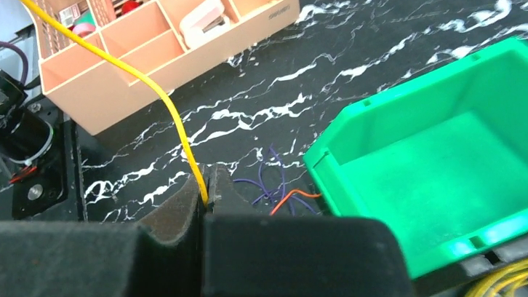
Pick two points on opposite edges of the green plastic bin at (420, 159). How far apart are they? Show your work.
Real size ≈ 12.4 cm
Edge pixels: (409, 81), (480, 251)
Apparent size = √((480 - 409)² + (251 - 81)²) = 184 px
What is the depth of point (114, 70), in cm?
35.6
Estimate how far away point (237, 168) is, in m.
0.332
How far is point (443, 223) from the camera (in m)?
0.253
